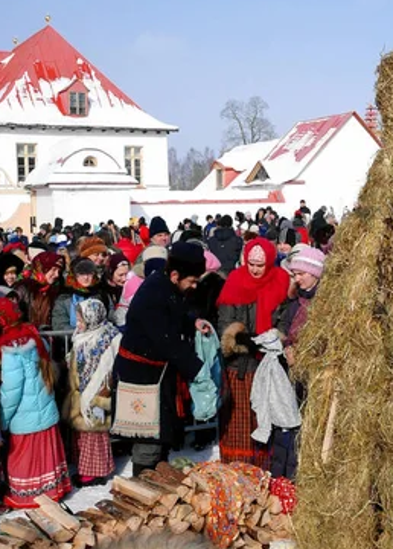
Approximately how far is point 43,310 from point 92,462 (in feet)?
5.13

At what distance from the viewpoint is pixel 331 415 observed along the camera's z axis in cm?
392

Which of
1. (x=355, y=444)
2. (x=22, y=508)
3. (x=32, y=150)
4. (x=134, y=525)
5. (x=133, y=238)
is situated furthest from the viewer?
(x=32, y=150)

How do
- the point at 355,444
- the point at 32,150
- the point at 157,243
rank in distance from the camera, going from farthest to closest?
the point at 32,150 > the point at 157,243 > the point at 355,444

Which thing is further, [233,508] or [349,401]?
[233,508]

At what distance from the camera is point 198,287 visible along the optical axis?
24.4 ft

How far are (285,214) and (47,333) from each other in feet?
103

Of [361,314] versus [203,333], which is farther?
[203,333]

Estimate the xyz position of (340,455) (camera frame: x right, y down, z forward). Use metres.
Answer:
(0.73, 0.91, 3.90)

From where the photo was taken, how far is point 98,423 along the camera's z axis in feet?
20.5

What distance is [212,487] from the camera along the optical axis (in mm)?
5153

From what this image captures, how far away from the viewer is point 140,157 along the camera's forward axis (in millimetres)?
43724

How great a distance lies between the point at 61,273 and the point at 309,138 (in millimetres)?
36866

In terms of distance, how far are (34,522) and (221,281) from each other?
329cm

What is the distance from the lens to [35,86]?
139 ft

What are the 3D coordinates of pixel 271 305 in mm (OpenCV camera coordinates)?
(611, 253, 6309)

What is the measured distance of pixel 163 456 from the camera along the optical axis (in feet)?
19.8

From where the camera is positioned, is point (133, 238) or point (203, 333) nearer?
point (203, 333)

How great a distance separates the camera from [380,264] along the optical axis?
3.91 meters

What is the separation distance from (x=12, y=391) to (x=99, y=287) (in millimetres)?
1684

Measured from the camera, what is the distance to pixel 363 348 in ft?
12.6

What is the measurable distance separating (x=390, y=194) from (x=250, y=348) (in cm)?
259

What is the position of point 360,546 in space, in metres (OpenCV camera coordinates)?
(0.83, 1.39, 3.93)
